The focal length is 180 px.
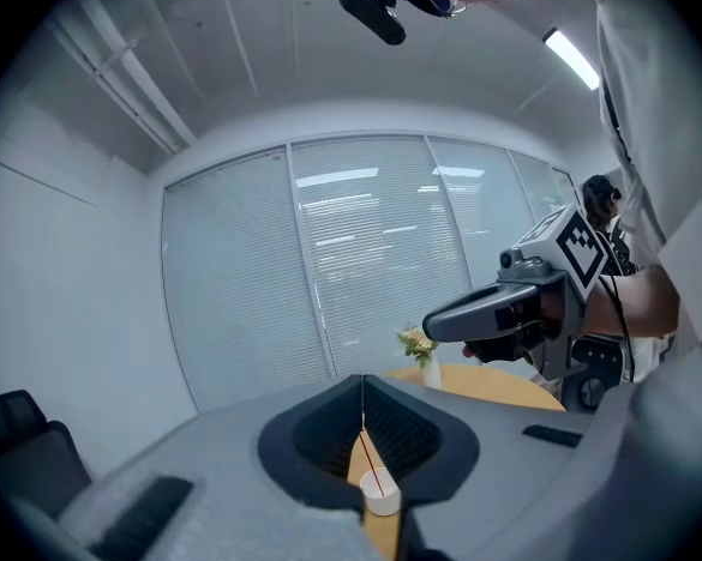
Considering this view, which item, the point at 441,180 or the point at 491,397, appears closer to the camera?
the point at 491,397

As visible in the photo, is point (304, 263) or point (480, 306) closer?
point (480, 306)

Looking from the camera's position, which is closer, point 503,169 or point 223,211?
point 223,211

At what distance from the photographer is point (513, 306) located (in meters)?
0.12

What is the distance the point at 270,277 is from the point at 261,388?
0.75 meters

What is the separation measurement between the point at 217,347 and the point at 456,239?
1.86 metres

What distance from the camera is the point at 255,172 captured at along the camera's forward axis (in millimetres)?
1149

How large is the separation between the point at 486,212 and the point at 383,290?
3.809 ft

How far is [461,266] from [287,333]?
1.29 meters

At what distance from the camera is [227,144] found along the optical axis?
1.14m

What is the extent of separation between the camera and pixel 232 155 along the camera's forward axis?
1114 millimetres

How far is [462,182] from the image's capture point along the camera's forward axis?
128.2 centimetres

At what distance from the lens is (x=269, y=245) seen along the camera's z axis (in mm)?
1110

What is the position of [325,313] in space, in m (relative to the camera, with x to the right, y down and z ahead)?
(-0.156, 0.203, 1.097)

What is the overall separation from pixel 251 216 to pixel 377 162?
3.225ft

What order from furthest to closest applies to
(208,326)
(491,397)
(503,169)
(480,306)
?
(503,169) → (208,326) → (491,397) → (480,306)

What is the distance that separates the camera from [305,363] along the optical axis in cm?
106.2

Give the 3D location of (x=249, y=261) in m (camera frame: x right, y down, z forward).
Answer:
(-0.659, -0.124, 1.092)

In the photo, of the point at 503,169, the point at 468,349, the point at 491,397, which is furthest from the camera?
the point at 503,169

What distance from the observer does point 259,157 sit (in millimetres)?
1161

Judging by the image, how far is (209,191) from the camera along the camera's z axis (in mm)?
1114

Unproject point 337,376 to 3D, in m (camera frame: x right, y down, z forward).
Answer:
(-0.088, 0.613, 1.062)

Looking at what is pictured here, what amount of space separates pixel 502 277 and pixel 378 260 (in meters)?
0.98
